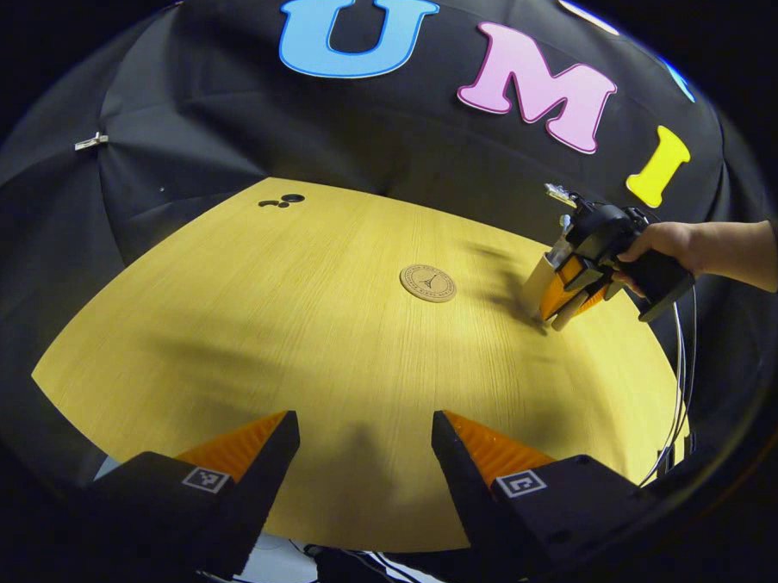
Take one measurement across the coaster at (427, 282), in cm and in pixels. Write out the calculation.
Physical size ≈ 9.6 cm
Edge pixels: (399, 272), (455, 294)
Apparent size = √((455 − 399)² + (294 − 272)²) = 60 px
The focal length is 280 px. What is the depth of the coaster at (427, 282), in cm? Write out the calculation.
Depth = focal length × physical size ÷ apparent size = 280 × 9.6 ÷ 60 = 44.8 cm
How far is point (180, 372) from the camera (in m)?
0.22
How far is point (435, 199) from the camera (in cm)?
65.3
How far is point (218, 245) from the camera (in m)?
0.40
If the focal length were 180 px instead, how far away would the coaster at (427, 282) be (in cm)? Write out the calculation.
Depth = focal length × physical size ÷ apparent size = 180 × 9.6 ÷ 60 = 28.8 cm
